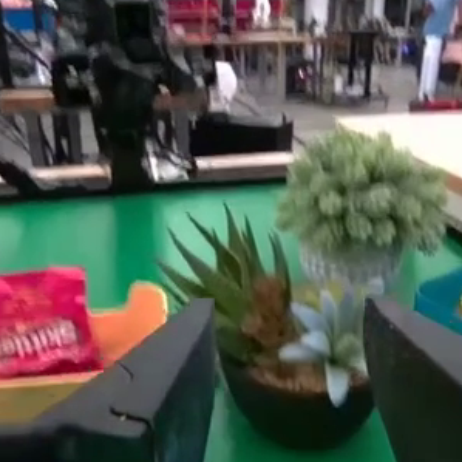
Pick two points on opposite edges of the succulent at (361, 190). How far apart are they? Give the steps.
Real span ≈ 13.2 cm
Opposite edges: (285, 190), (444, 190)
Apparent span = 444 - 285 = 159 px
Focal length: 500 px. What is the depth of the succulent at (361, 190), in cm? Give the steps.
Distance = focal length × real span / apparent span = 500 × 13.2 / 159 = 41.5 cm
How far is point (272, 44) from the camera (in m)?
4.36
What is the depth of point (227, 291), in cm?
27.7
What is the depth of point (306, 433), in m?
0.28
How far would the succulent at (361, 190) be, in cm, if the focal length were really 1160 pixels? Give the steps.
Distance = focal length × real span / apparent span = 1160 × 13.2 / 159 = 96.3 cm
